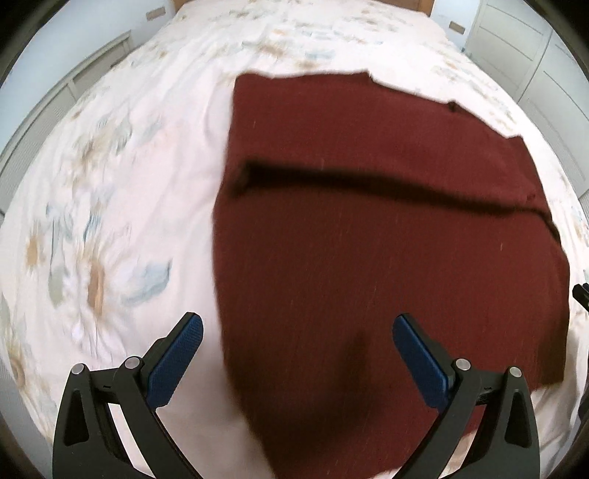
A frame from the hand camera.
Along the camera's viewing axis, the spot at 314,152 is 16 centimeters out.
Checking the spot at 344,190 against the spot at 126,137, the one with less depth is the spot at 344,190.
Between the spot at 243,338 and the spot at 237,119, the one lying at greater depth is the spot at 237,119.
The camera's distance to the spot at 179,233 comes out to 14 centimeters.
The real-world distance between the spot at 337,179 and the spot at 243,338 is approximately 12 centimeters.
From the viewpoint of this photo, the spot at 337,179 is 16 centimeters away.
